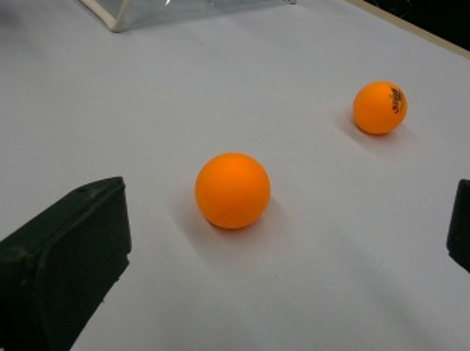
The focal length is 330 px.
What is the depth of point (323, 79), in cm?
31.1
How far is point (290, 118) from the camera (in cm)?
26.0
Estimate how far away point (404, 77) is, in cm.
33.7
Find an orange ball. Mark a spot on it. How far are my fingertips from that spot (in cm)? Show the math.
Where the fingertips would meet: at (286, 188), depth ~ 11.2 cm
Orange ball: at (232, 180), depth ~ 16.0 cm
Ahead = object depth - fingertip depth = 16.0 - 11.2 = 4.8 cm
Right of the fingertips ~ -2.2 cm
Down from the fingertips ~ -0.1 cm
Distance = sqrt(ahead**2 + right**2 + down**2) = sqrt(4.8**2 + (-2.2)**2 + (-0.1)**2) = 5.3 cm
